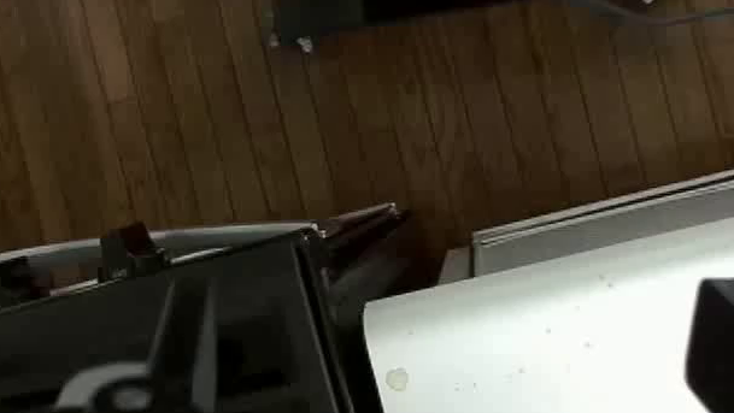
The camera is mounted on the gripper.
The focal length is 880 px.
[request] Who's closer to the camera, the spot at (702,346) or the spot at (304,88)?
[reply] the spot at (702,346)
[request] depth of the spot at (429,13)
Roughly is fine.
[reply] 4 feet
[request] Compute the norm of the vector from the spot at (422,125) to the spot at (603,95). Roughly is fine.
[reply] 1 foot
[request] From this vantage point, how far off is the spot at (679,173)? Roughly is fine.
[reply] 5 feet
